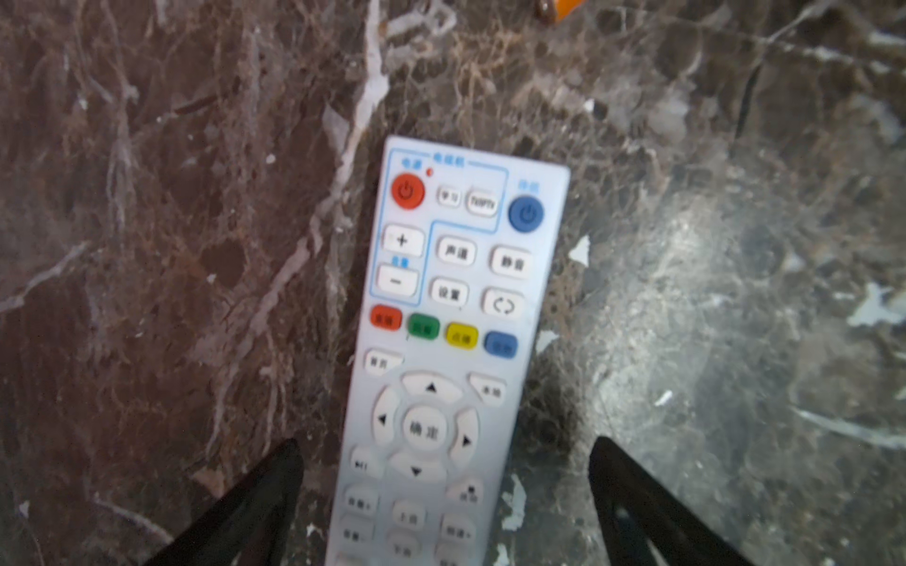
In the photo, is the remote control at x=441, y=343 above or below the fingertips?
above
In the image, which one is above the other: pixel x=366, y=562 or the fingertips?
the fingertips
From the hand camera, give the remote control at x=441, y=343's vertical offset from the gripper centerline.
3.1 cm up
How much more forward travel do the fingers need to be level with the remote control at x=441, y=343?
1.0 cm
